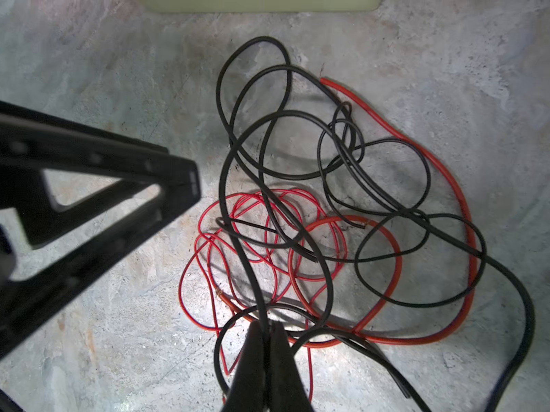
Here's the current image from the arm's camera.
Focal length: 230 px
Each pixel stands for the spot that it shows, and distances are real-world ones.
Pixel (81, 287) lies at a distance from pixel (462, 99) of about 19.2 cm.
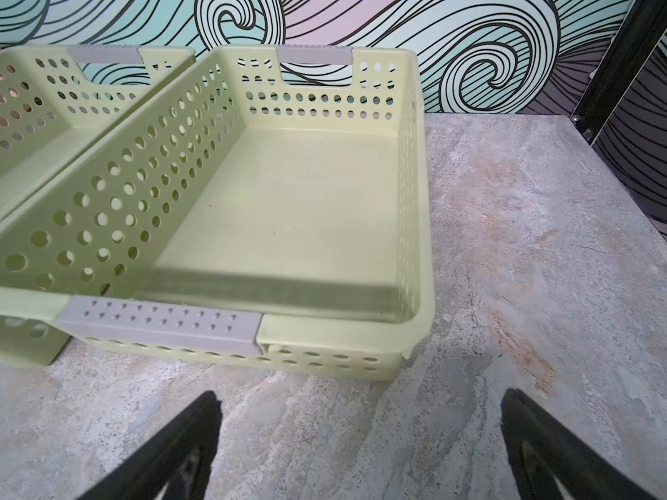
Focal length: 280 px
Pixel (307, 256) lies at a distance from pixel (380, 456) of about 13.4 cm.
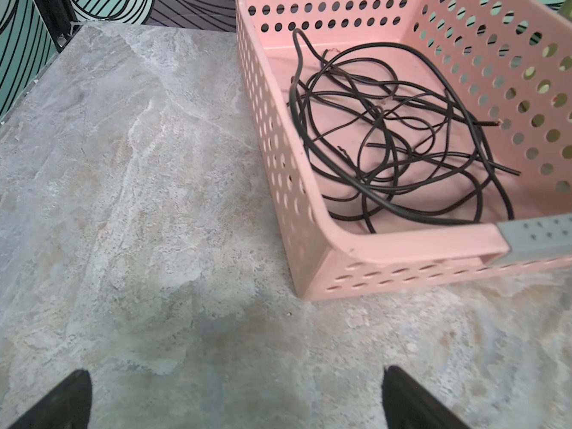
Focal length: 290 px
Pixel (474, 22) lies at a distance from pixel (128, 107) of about 31.3 cm.
